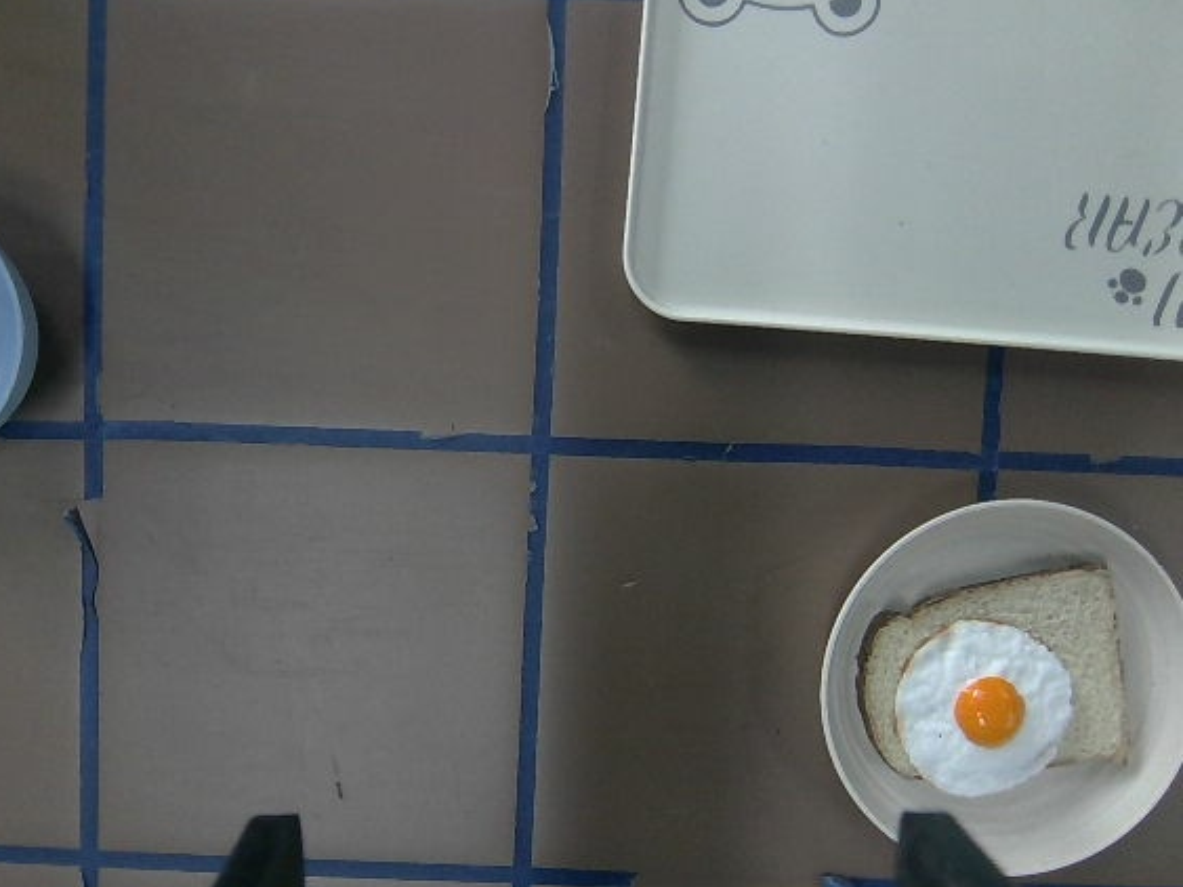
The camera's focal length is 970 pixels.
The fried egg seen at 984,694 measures 90 millimeters across.
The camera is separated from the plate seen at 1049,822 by 521 millimeters.
